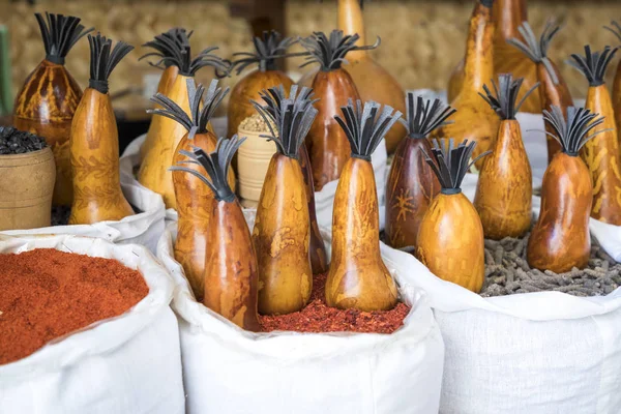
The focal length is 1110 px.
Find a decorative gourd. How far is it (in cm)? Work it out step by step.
Pixel: (284, 205)
Opposite edges: (282, 313), (294, 85)
Size in pixels = sqrt((294 - 282)^2 + (313 - 85)^2) = 228 px
True size ≈ 29.0 cm
Depth = focal length * true size / size in pixels = 1110 * 29.0 / 228 = 141.2 cm
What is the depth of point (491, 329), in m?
1.438
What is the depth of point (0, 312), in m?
1.310
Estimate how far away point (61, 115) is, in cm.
163.4
